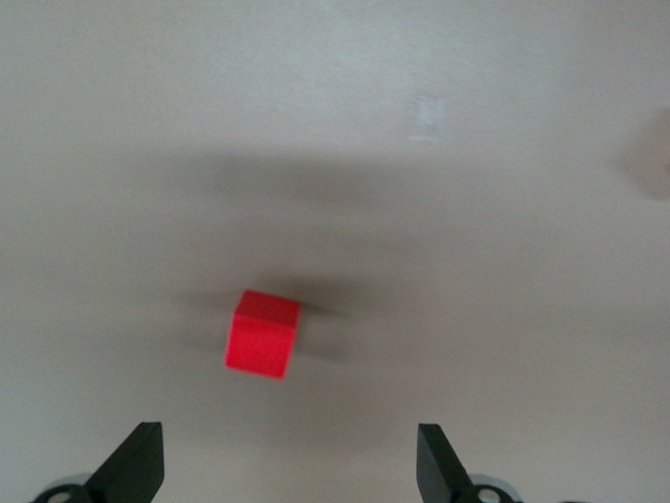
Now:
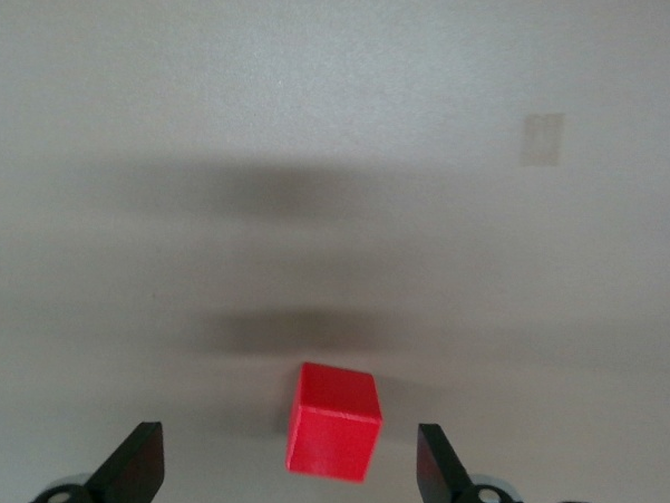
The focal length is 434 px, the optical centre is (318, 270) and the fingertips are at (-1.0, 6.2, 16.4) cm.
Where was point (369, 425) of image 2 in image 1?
[286, 332]
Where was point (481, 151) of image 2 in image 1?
[376, 126]
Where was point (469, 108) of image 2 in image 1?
[366, 91]
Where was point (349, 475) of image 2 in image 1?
[272, 372]
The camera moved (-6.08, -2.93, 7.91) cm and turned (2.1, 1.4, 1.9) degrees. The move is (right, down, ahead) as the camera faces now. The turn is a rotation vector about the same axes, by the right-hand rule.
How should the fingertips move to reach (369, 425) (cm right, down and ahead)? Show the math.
Same point in image 1: (286, 332)
Lens distortion: small
Corrected for the turn = (286, 332) rotated by (-2.1, -1.4, -1.9) degrees = (277, 350)
Shift in x = 277 − 369 = -92 px
Pixels from centre = 277 − 318 = -41 px
Depth = (focal length × move right − pixels from centre × move ahead) / shift = (434 × (-6.08) − (-41) × 7.91) / (-92) = (-2638.72 − (-324.31)) / (-92) = -2314.41 / (-92) = 25.2 cm
Right of the camera = (x − centre x) × depth / focal length = (369 − 318) × 25.2 / 434 = 3.0 cm
Down from the camera = (y − centre y) × depth / focal length = (425 − 270) × 25.2 / 434 = 9.0 cm
From the fingertips = (right, down, depth) − fingertips = (3.0, 9.0, 25.2) − (-1.0, 6.2, 16.4) = (4.0, 2.8, 8.8) cm
Between the fingers? no
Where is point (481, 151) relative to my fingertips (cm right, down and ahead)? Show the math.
Same point in image 1: (376, 126)
Lens distortion: small
Corrected for the turn = (376, 126) rotated by (-2.1, -1.4, -1.9) degrees = (360, 142)
Shift in x = 360 − 481 = -121 px
Pixels from centre = 360 − 318 = 42 px
Depth = (focal length × move right − pixels from centre × move ahead) / shift = (434 × (-6.08) − 42 × 7.91) / (-121) = (-2638.72 − 332.22) / (-121) = -2970.94 / (-121) = 24.6 cm
Right of the camera = (x − centre x) × depth / focal length = (481 − 318) × 24.6 / 434 = 9.2 cm
Down from the camera = (y − centre y) × depth / focal length = (151 − 270) × 24.6 / 434 = -6.7 cm
From the fingertips = (right, down, depth) − fingertips = (9.2, -6.7, 24.6) − (-1.0, 6.2, 16.4) = (10.2, -12.9, 8.2) cm
Between the fingers? no
